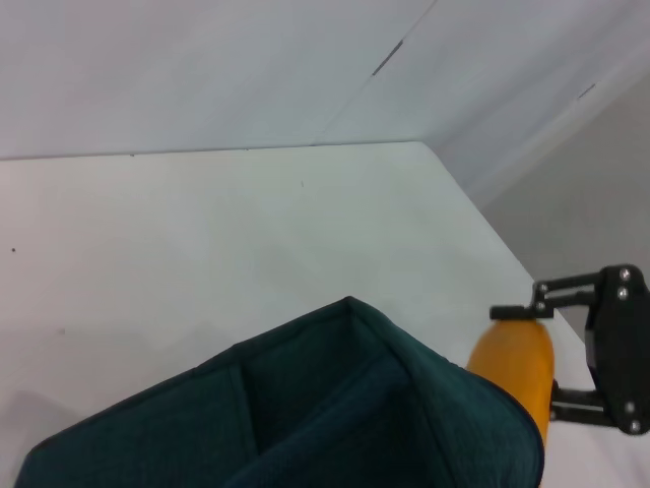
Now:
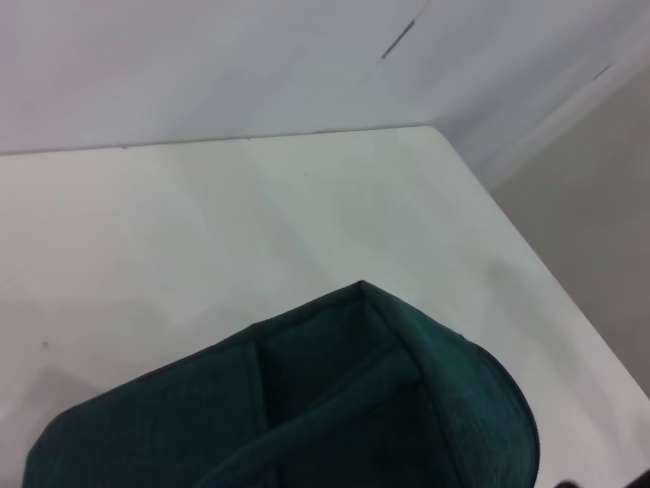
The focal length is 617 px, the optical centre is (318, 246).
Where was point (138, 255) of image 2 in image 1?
[143, 253]
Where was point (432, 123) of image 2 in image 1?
[421, 139]
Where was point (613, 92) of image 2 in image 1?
[597, 113]
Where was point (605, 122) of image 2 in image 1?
[590, 142]
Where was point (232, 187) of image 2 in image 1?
[230, 193]
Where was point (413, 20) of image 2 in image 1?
[402, 40]
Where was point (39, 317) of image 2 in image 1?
[51, 306]
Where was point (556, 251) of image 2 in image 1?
[543, 267]
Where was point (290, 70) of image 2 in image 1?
[287, 84]
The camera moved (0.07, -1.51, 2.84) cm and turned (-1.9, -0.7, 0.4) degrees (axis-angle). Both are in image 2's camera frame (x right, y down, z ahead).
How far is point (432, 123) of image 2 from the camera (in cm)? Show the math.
In image 1: (421, 139)
Lens distortion: small
Corrected for the turn = (421, 139) rotated by (1.9, 0.7, -0.4) degrees = (429, 117)
Disparity in y = 117 − 123 = -6 px, too small to triangulate
Depth by eye ≈ 83.1 cm
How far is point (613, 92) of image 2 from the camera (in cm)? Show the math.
In image 1: (597, 113)
Lens distortion: small
Corrected for the turn = (597, 113) rotated by (1.9, 0.7, -0.4) degrees = (607, 89)
Disparity in x = 607 − 613 = -6 px, too small to triangulate
Depth by eye ≈ 132.1 cm
